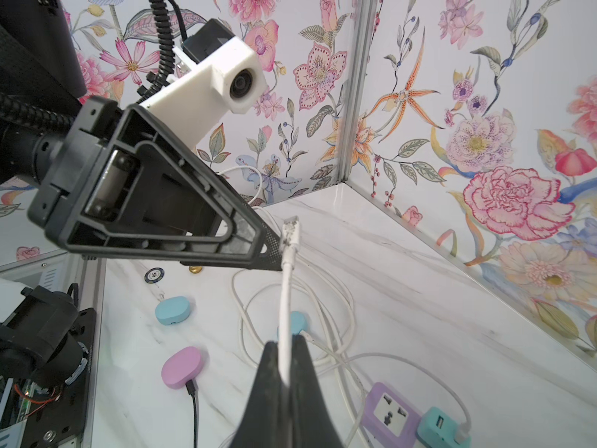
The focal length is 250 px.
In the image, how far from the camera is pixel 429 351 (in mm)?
450

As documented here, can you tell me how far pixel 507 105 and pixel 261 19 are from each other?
1.685ft

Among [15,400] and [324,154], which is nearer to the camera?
[15,400]

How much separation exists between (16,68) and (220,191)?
0.120 metres

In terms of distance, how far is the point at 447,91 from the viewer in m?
0.548

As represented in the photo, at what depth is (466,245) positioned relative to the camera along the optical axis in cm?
60.6

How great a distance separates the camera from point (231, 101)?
0.154 meters

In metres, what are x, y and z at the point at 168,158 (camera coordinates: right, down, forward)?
(-0.056, -0.026, 0.101)

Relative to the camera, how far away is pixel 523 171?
0.482 m

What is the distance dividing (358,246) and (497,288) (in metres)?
0.287

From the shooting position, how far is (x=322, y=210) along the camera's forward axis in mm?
738

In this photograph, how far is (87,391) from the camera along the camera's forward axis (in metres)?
0.356

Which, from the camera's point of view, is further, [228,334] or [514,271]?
[514,271]

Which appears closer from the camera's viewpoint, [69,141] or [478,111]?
[69,141]

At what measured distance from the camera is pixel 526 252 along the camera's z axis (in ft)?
1.686

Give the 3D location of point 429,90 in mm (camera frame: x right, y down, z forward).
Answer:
(288, -278, 580)

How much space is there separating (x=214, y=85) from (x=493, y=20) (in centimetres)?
55.8
